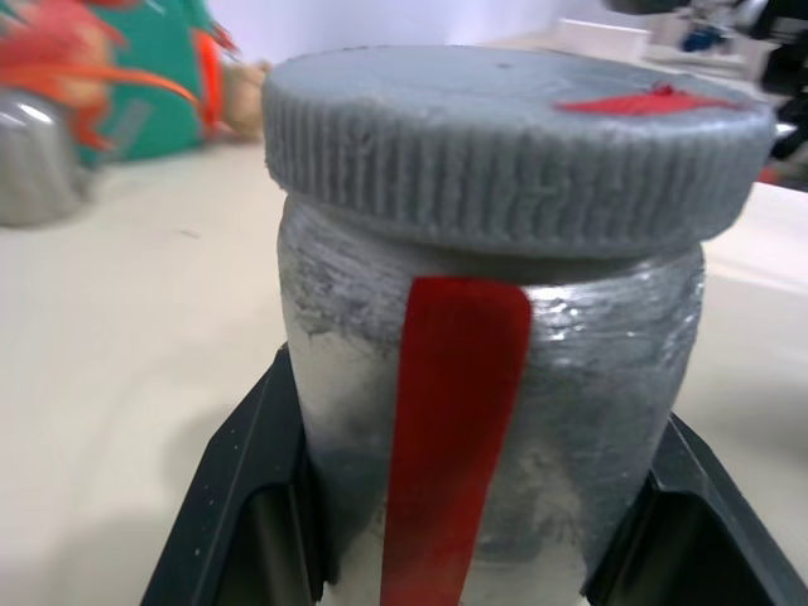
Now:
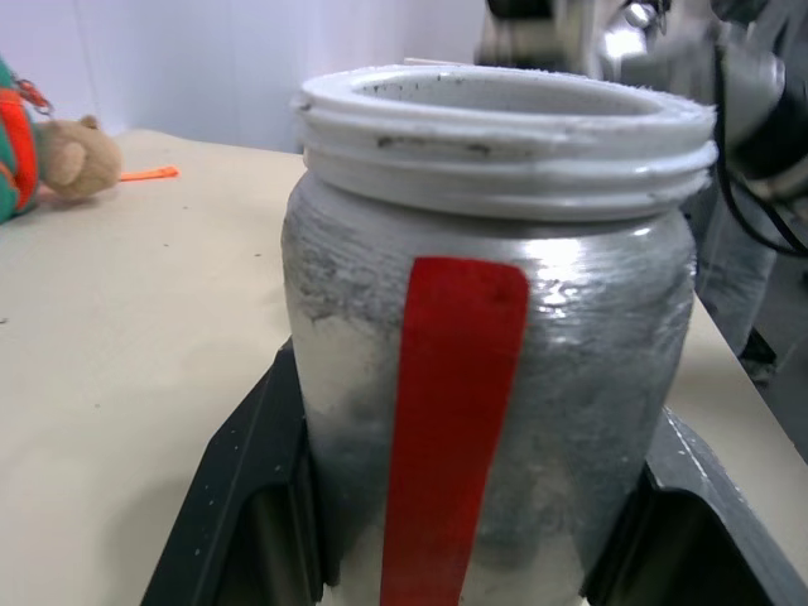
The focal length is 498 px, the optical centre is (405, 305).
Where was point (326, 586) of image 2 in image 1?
on the gripper
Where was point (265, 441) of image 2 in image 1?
on the gripper
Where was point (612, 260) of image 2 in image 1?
moved
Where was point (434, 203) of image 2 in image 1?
moved
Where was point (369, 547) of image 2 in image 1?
on the gripper
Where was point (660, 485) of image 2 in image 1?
on the gripper
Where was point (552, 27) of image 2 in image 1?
out of view
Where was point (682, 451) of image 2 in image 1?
on the gripper
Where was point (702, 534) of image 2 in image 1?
on the gripper
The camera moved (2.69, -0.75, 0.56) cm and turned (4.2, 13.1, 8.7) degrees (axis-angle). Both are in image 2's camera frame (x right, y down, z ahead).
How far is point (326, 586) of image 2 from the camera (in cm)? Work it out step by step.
Match in image 1: it moves with the camera, so can't triangulate
Depth by eye ≈ 7.2 cm
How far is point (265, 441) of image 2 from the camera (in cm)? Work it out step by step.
Match in image 1: it moves with the camera, so can't triangulate
Depth by eye ≈ 6.3 cm
